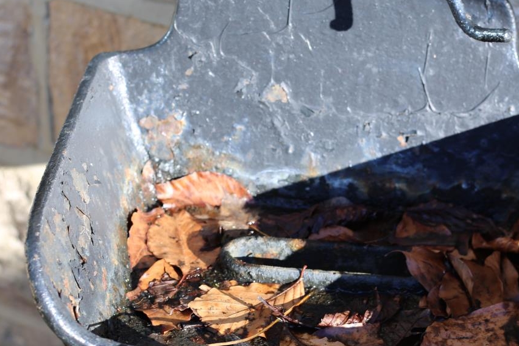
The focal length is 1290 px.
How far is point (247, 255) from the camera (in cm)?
71.4
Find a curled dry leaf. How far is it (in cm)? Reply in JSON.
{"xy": [481, 340], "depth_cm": 66.3}
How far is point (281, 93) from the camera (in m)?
0.745
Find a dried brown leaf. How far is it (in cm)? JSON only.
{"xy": [243, 306], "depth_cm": 67.5}
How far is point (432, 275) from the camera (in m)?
0.697
